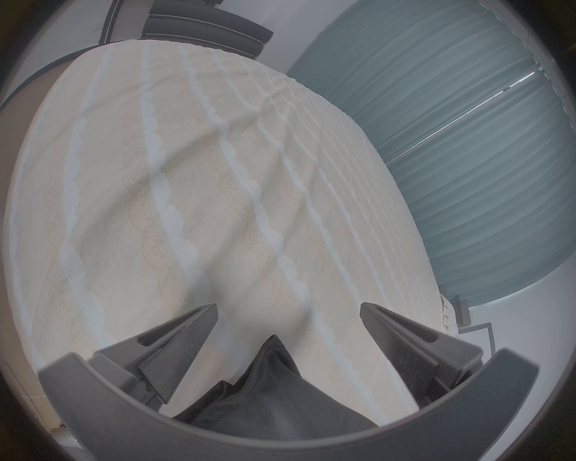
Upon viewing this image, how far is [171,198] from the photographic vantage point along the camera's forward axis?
102 millimetres

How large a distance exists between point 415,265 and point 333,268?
53.8cm

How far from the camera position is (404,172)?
115.3 cm

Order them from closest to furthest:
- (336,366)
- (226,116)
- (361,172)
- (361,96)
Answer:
1. (336,366)
2. (226,116)
3. (361,172)
4. (361,96)

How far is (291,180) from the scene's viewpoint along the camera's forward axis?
7.61 inches

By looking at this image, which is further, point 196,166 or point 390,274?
point 390,274

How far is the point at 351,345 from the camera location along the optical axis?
158 mm

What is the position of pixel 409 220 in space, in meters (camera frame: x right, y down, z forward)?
(0.679, -0.056, 0.727)

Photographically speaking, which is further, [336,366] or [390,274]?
[390,274]

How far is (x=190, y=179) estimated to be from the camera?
11.6cm

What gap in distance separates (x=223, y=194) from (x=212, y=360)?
13.0cm

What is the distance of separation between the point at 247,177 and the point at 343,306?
0.183 meters

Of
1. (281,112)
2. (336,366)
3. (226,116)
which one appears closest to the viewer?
(336,366)

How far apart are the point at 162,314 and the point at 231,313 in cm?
4.7

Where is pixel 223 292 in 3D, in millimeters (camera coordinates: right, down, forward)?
(-47, 45, 104)

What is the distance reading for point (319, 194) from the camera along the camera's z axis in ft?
0.730

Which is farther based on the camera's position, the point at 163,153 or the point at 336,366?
the point at 336,366

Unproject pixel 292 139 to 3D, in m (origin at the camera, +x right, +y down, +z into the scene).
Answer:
(0.008, -0.154, 0.240)

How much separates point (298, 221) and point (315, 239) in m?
0.029

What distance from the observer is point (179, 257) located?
0.094 meters

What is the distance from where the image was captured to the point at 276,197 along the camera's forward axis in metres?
0.167

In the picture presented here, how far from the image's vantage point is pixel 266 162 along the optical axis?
0.578 feet

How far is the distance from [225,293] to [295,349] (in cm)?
8.0
